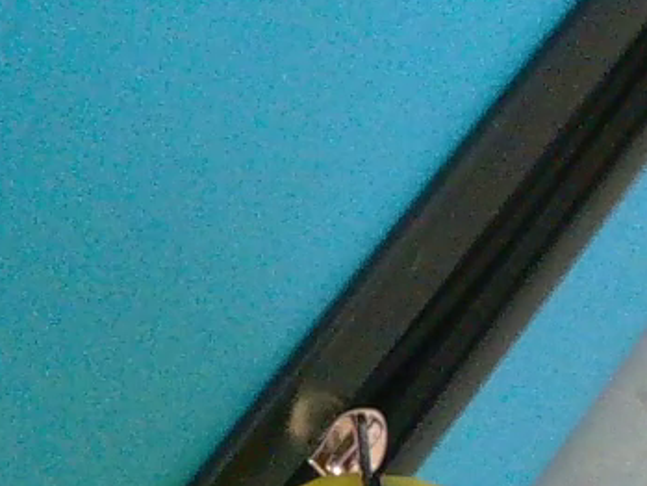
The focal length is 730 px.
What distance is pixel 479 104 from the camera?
0.318 feet

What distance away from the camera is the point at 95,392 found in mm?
82

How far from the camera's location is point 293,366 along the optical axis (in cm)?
9.4

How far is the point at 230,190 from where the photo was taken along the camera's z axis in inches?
3.28

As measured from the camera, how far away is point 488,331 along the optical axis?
4.09 inches

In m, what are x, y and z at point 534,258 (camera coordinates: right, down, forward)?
(0.031, 0.002, 0.106)

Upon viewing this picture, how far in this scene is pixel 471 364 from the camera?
10.4 cm

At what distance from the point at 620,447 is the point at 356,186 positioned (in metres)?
0.137

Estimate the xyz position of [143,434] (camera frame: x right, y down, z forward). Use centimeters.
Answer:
(-2.1, 2.3, 8.7)

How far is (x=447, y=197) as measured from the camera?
0.319 ft

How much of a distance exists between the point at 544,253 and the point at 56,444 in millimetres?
70

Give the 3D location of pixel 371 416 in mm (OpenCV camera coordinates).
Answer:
(7, 24, 100)

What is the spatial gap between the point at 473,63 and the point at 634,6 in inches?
1.28

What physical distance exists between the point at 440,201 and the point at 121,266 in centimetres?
4.2

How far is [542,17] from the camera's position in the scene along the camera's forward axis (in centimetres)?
9.8

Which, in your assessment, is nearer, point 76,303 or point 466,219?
point 76,303

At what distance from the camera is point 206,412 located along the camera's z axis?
91 mm

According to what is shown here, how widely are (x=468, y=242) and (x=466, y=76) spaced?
0.022 m

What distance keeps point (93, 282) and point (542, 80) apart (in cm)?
6.5
